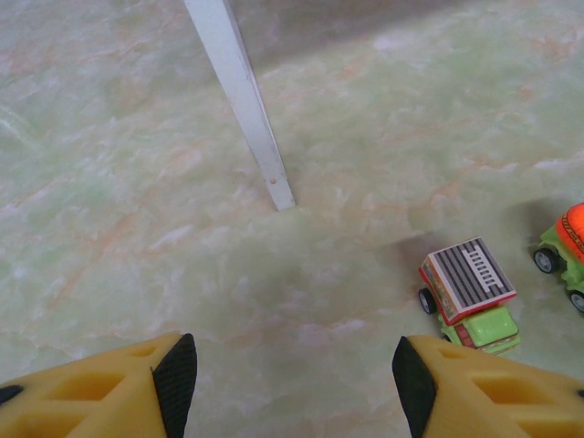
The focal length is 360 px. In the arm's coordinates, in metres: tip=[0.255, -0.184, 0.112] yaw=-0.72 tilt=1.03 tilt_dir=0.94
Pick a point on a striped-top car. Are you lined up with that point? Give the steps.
Striped-top car: at (469, 287)
Going straight down, the gripper lands at: (324, 374)
Gap right in the picture ≈ 0.065 m
Gap up in the picture ≈ 0.029 m
Picture right, in the arm's axes = (cos(yaw), sin(yaw)) = (cos(-0.72), sin(-0.72)) = (0.752, -0.659)
Picture up, in the arm's axes = (-sin(yaw), cos(yaw)) = (0.659, 0.752)
Move = gap right × picture right + gap up × picture up = 0.065 × (0.752, -0.659) + 0.029 × (0.659, 0.752) = (0.068, -0.021) m
Target = tip + move = (0.255, -0.184) + (0.068, -0.021) = (0.323, -0.205) m
Length of the move = √(0.068² + (-0.021)²) = 0.071 m
Lined up (within 0.02 m)? 0.071 ≥ 0.02, so no
